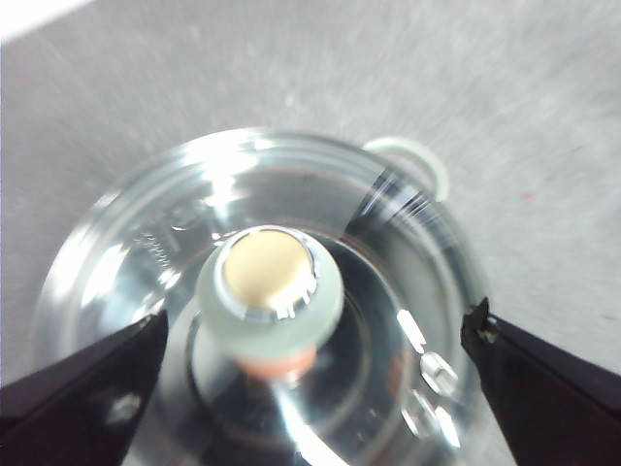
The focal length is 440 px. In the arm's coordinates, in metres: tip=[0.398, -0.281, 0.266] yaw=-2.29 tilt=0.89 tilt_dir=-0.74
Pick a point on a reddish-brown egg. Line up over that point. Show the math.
Reddish-brown egg: at (276, 365)
Spot straight below the gripper: (311, 430)
Gap right in the image: about -0.018 m
Gap up in the image: about 0.008 m
Image right, in the arm's axes = (cos(yaw), sin(yaw)) = (cos(-2.29), sin(-2.29)) = (-0.659, -0.752)
Image up, in the arm's axes = (-sin(yaw), cos(yaw)) = (0.752, -0.659)
Move = gap right * image right + gap up * image up = -0.018 * (-0.659, -0.752) + 0.008 * (0.752, -0.659) = (0.018, 0.008) m
Target = tip + move = (0.398, -0.281) + (0.018, 0.008) = (0.416, -0.273) m
Length of the move = sqrt(0.018^2 + 0.008^2) = 0.01970 m
Lined up before moving (within 0.02 m)? 0.01970 < 0.02, so yes
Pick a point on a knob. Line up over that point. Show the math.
Knob: at (270, 284)
Spot straight below the gripper: (311, 430)
Gap right in the image: about -0.020 m
Gap up in the image: about 0.033 m
Image right, in the arm's axes = (cos(yaw), sin(yaw)) = (cos(-2.29), sin(-2.29)) = (-0.659, -0.752)
Image up, in the arm's axes = (-sin(yaw), cos(yaw)) = (0.752, -0.659)
Move = gap right * image right + gap up * image up = -0.020 * (-0.659, -0.752) + 0.033 * (0.752, -0.659) = (0.038, -0.007) m
Target = tip + move = (0.398, -0.281) + (0.038, -0.007) = (0.436, -0.288) m
Length of the move = sqrt(0.038^2 + (-0.007)^2) = 0.039 m
Lined up before moving (within 0.02 m)? 0.039 >= 0.02, so no
